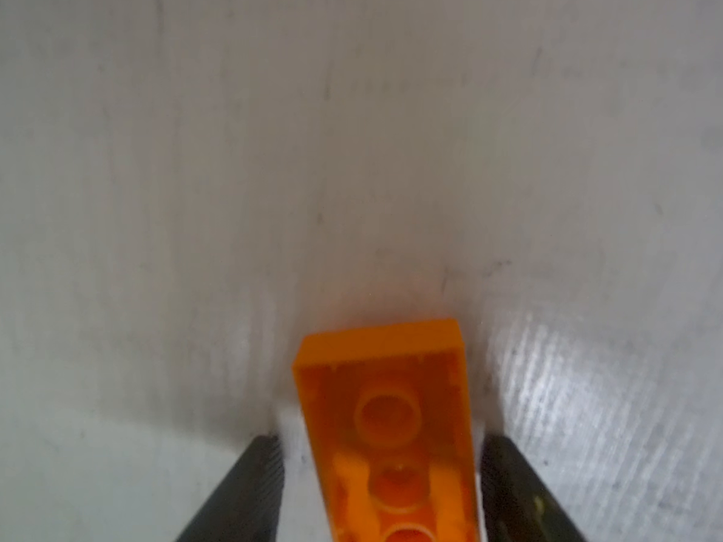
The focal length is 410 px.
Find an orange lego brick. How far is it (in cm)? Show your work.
Pixel: (382, 391)
Opposite edges: (317, 469), (472, 455)
Apparent size = √((472 − 317)² + (469 − 455)²) = 156 px
Physical size ≈ 3.1 cm
Depth = focal length × physical size ÷ apparent size = 410 × 3.1 ÷ 156 = 8.1 cm
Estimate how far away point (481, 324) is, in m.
0.086
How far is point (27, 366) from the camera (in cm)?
9.4
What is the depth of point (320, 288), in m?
0.085
